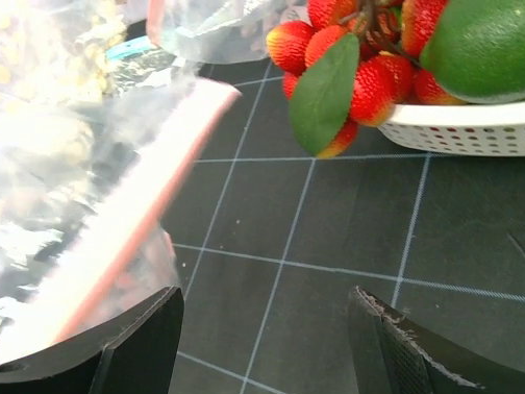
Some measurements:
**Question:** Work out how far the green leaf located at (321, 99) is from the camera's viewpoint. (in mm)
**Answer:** 252 millimetres

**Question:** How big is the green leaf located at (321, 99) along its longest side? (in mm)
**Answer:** 74 millimetres

